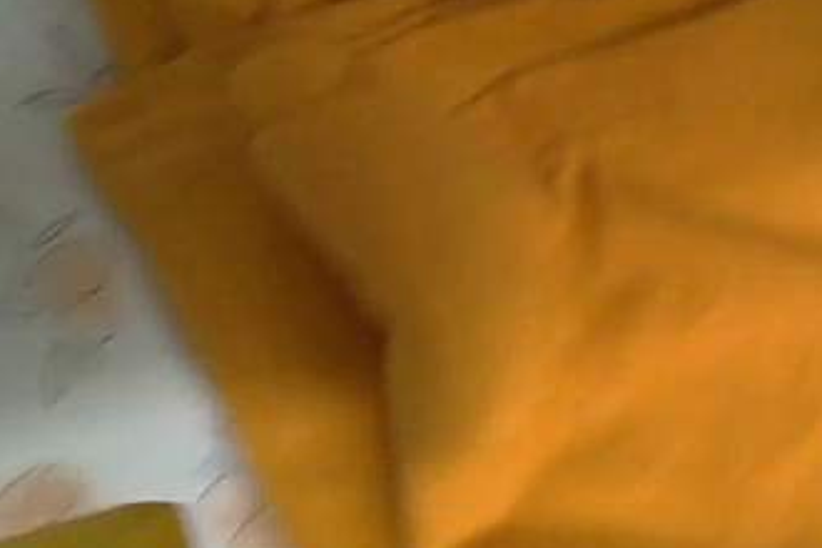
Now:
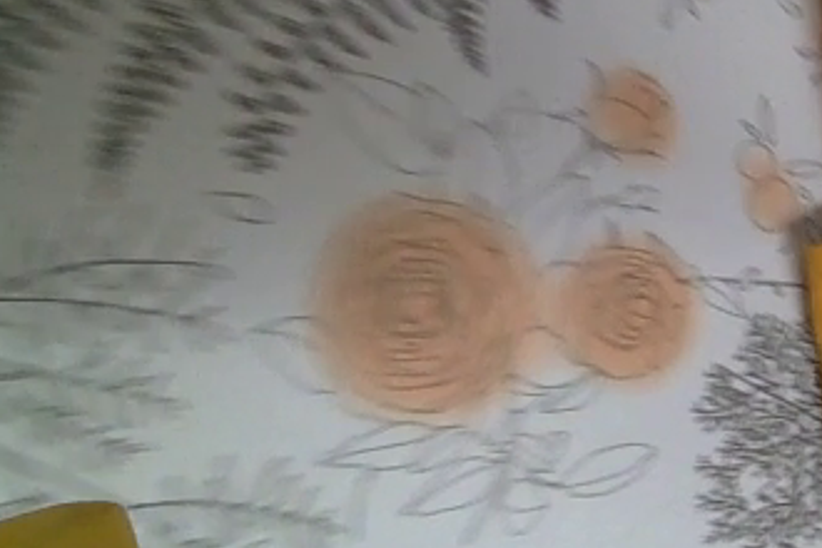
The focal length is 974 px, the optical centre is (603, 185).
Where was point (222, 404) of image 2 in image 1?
out of view
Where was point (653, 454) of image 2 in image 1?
out of view
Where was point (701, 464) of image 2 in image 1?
out of view
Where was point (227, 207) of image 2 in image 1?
out of view
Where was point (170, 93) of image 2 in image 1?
out of view
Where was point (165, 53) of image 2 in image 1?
out of view
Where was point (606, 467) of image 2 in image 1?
out of view
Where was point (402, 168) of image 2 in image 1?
out of view
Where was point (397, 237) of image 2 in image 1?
out of view
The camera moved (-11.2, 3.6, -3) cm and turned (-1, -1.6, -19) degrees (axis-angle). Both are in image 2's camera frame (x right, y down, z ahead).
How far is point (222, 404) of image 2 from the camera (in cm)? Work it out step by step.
In image 1: out of view, so can't triangulate
Estimated depth ≈ 15.8 cm
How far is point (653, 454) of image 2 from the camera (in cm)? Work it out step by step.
In image 1: out of view, so can't triangulate
Estimated depth ≈ 19.2 cm
